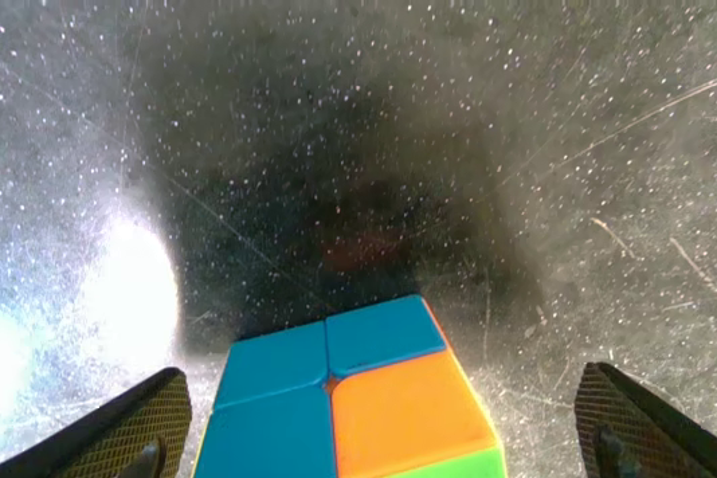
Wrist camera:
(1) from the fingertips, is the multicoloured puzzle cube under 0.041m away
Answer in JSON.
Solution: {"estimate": true}
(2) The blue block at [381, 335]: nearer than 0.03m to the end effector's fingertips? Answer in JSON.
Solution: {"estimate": true}
